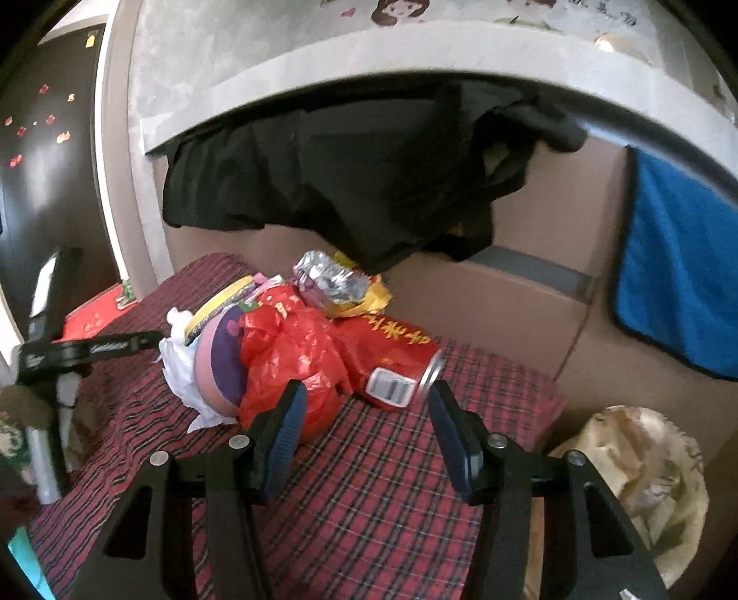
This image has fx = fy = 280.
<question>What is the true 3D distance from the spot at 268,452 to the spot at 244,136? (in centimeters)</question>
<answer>It comes to 39.2 centimeters.</answer>
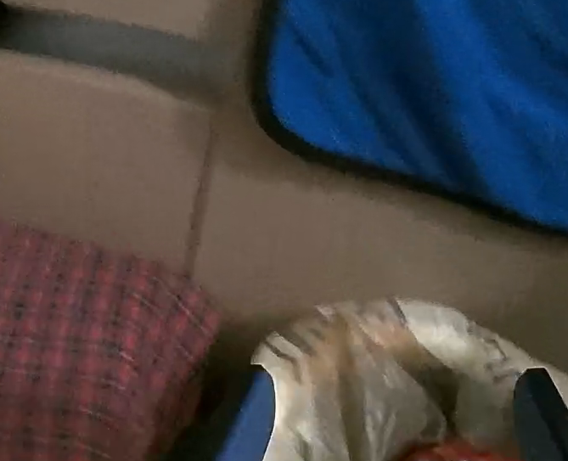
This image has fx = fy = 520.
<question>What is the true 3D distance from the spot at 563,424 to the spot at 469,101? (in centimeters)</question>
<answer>It comes to 15.3 centimeters.</answer>
